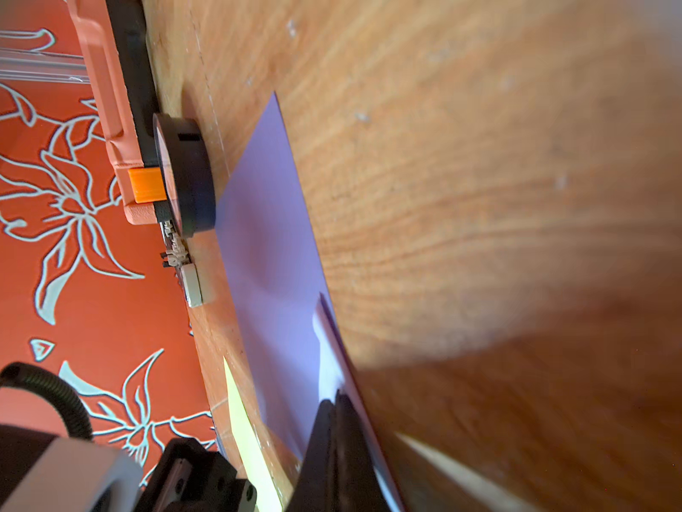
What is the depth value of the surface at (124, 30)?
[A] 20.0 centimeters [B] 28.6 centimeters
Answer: [B] 28.6 centimeters
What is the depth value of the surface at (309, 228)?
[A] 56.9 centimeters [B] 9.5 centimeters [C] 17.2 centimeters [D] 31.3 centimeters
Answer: [B] 9.5 centimeters
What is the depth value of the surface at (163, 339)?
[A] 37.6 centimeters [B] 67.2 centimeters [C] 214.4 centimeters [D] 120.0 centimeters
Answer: [B] 67.2 centimeters
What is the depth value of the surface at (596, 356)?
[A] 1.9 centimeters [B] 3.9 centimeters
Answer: [B] 3.9 centimeters
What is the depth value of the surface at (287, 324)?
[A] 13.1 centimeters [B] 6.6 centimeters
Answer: [A] 13.1 centimeters
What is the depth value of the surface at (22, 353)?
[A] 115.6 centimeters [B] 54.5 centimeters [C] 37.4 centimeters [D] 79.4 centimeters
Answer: [B] 54.5 centimeters
